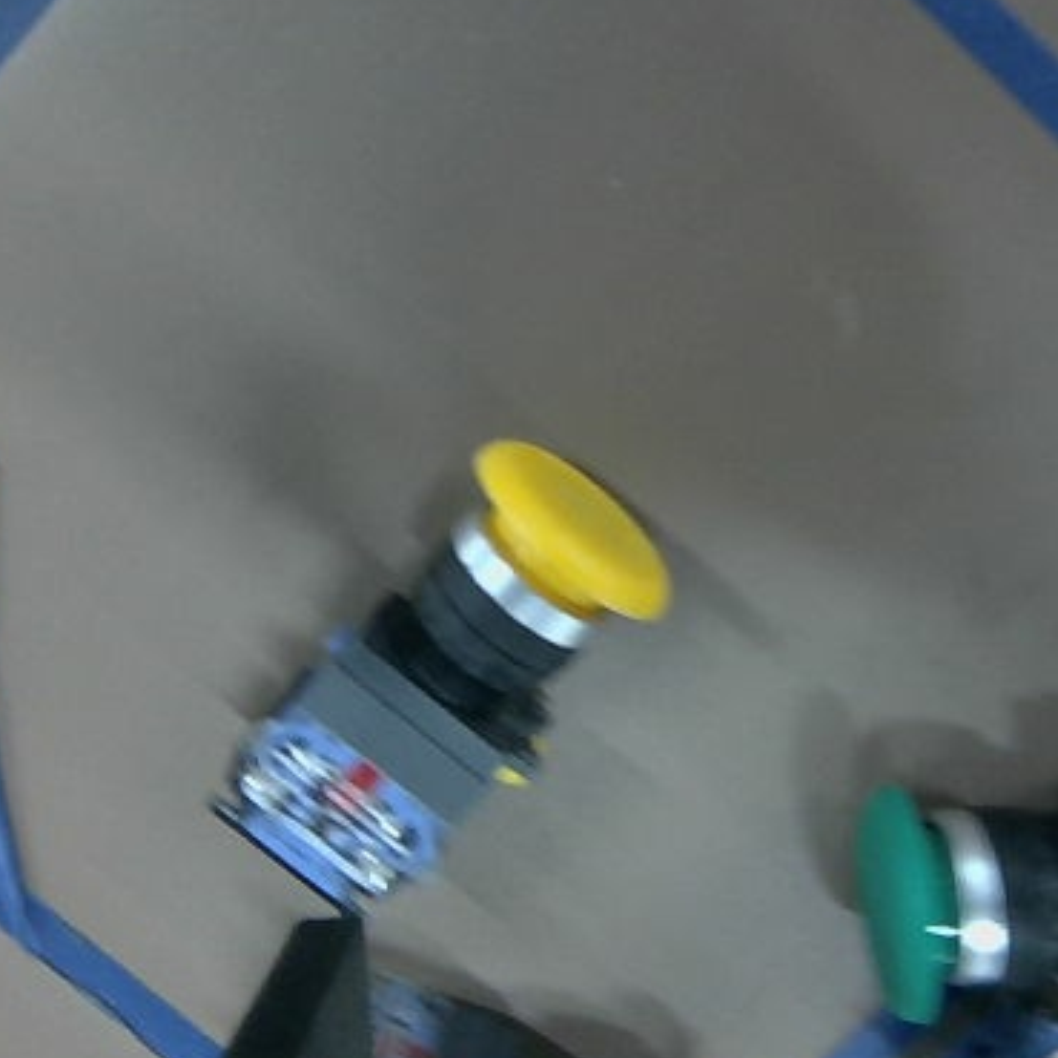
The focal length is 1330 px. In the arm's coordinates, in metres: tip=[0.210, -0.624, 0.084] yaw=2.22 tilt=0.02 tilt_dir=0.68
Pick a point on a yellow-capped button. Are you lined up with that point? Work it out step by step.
Yellow-capped button: pixel (557, 529)
Where the gripper would land: (729, 714)
Gap right in the image ≈ -0.028 m
Gap up in the image ≈ 0.041 m
Image right, in the arm's axes = (cos(yaw), sin(yaw)) = (cos(2.22), sin(2.22)) = (-0.605, 0.797)
Image up, in the arm's axes = (-sin(yaw), cos(yaw)) = (-0.797, -0.605)
Move = gap right × image right + gap up × image up = -0.028 × (-0.605, 0.797) + 0.041 × (-0.797, -0.605) = (-0.016, -0.047) m
Target = tip + move = (0.210, -0.624) + (-0.016, -0.047) = (0.194, -0.671) m
Distance to move = √((-0.016)² + (-0.047)²) = 0.050 m
Lined up (within 0.02 m)? 0.050 ≥ 0.02, so no
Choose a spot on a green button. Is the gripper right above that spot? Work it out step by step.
Green button: pixel (901, 858)
Where the gripper would land: (729, 714)
Gap right in the image ≈ 0.027 m
Gap up in the image ≈ -0.016 m
Image right, in the arm's axes = (cos(yaw), sin(yaw)) = (cos(2.22), sin(2.22)) = (-0.605, 0.797)
Image up, in the arm's axes = (-sin(yaw), cos(yaw)) = (-0.797, -0.605)
Move = gap right × image right + gap up × image up = 0.027 × (-0.605, 0.797) + (-0.016) × (-0.797, -0.605) = (-0.004, 0.031) m
Target = tip + move = (0.210, -0.624) + (-0.004, 0.031) = (0.206, -0.593) m
Distance to move = √((-0.004)² + 0.031²) = 0.031 m
Lined up (within 0.02 m)? 0.031 ≥ 0.02, so no
